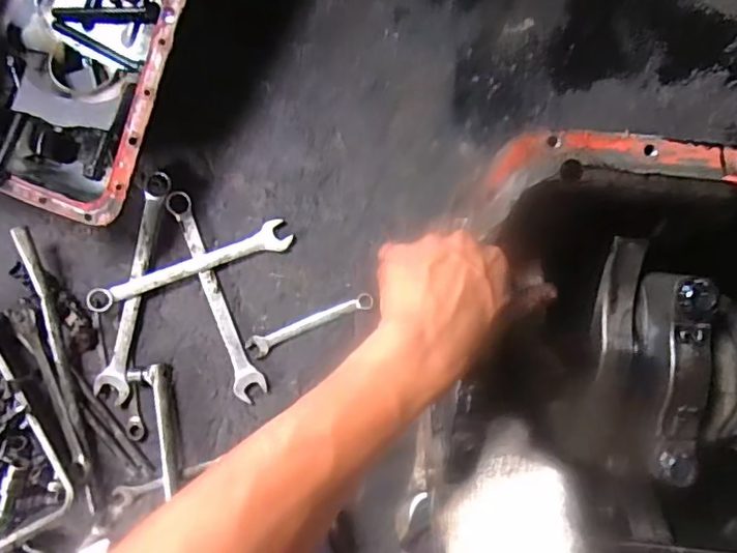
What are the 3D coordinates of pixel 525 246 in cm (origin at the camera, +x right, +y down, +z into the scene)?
(12.6, -2.4, 46.5)

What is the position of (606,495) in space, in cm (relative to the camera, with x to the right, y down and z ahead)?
(21.8, 20.1, 53.2)

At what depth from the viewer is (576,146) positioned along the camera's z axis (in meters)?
0.434

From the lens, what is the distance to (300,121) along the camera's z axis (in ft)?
3.253

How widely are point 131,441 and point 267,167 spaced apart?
1.769ft

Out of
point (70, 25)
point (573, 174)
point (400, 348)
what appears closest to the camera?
point (400, 348)

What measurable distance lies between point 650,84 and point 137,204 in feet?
2.917

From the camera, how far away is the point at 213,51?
97.5cm

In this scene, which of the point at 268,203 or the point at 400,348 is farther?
the point at 268,203

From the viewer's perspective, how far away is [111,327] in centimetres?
101.8

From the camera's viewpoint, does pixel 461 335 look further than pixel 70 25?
No

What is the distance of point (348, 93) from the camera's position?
3.266 ft

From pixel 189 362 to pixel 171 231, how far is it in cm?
23.3

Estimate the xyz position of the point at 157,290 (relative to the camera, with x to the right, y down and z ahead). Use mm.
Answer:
(-367, 24, 1010)

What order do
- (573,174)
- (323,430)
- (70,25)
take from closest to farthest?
1. (323,430)
2. (573,174)
3. (70,25)

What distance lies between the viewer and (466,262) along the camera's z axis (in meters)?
0.366

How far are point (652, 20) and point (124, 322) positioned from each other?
1.034 m

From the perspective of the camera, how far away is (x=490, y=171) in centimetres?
44.1

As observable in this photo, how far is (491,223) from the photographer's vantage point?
0.442 m

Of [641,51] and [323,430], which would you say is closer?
[323,430]

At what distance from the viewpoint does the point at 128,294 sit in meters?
1.005

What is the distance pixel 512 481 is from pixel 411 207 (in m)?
0.708

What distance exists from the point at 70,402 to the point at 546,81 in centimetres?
97.1
